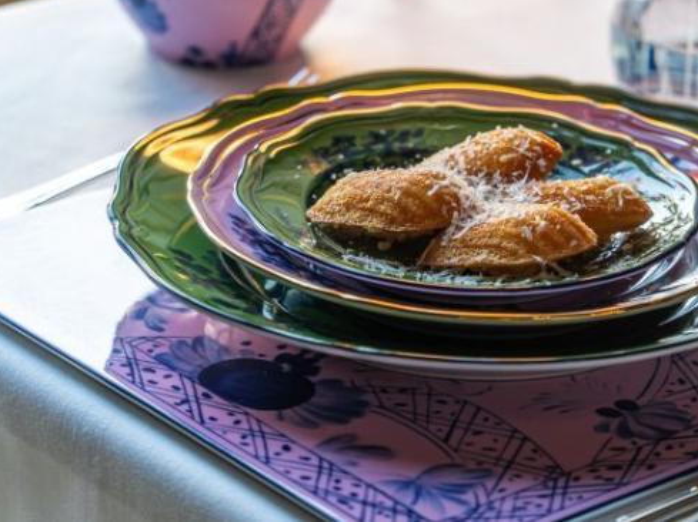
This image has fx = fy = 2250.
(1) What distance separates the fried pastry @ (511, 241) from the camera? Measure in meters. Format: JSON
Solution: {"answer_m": 0.912}
